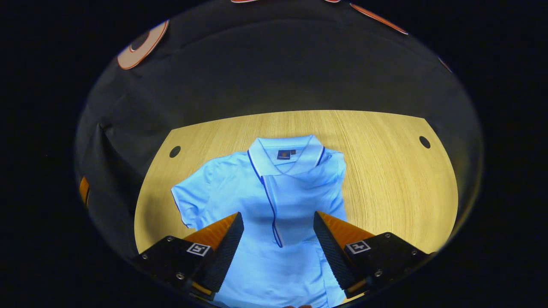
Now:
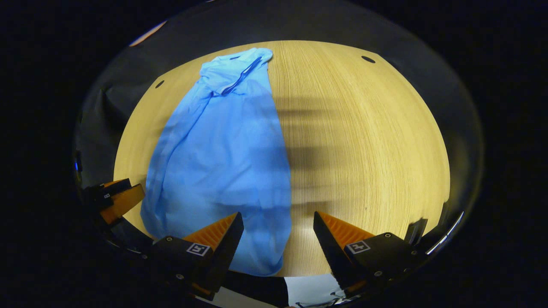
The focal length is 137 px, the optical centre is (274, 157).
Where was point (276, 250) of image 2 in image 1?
out of view
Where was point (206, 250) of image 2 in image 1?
on the gripper
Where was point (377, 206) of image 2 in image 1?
out of view
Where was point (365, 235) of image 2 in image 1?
on the gripper
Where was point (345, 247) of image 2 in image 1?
on the gripper
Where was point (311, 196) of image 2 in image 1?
out of view
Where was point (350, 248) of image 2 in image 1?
on the gripper
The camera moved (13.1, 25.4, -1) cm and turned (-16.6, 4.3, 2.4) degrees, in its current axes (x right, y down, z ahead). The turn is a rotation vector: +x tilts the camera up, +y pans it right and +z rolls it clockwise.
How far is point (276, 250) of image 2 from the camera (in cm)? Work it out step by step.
In image 1: out of view, so can't triangulate
Depth ≈ 14.8 cm
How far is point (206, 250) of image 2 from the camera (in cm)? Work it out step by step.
In image 1: it moves with the camera, so can't triangulate
Depth ≈ 6.2 cm
